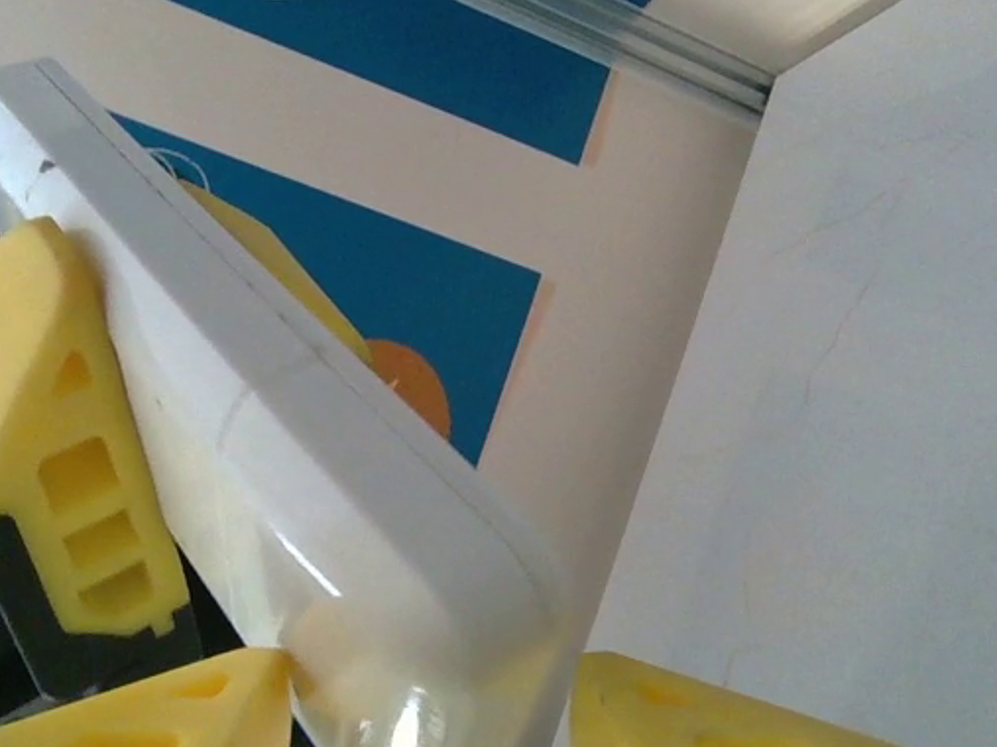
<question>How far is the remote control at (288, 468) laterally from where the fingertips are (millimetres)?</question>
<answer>Left by 14 mm.</answer>
